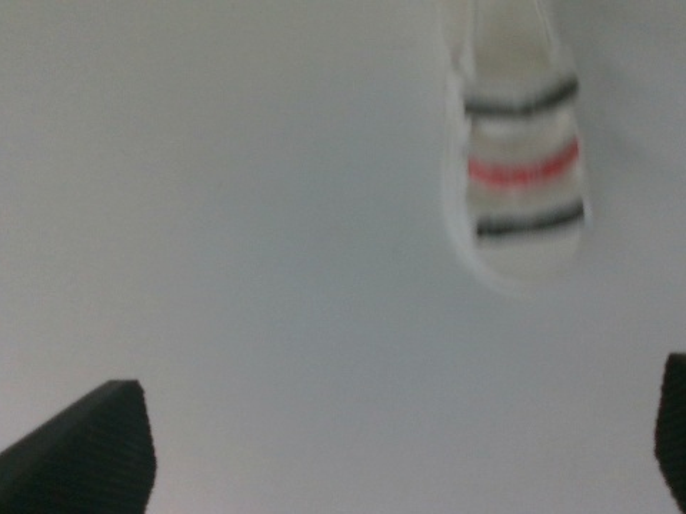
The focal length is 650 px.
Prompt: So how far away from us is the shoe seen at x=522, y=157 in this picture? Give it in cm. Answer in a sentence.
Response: Measured from the camera, the shoe seen at x=522, y=157 is 25.1 centimeters away.

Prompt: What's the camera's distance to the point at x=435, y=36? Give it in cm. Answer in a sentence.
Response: The camera sees the point at x=435, y=36 at a depth of 25.8 centimeters.

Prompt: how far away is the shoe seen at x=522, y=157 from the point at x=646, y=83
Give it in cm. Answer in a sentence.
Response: In the real scene, the point at x=646, y=83 and the shoe seen at x=522, y=157 are separated by 6.2 centimeters, point to point.

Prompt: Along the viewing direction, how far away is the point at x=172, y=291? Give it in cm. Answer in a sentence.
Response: Seen from the camera, the point at x=172, y=291 lies at a depth of 28.0 centimeters.

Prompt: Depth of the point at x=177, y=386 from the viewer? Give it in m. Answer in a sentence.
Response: From the lens, the point at x=177, y=386 is about 0.286 meters away.

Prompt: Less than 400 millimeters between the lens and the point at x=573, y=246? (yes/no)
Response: Yes.

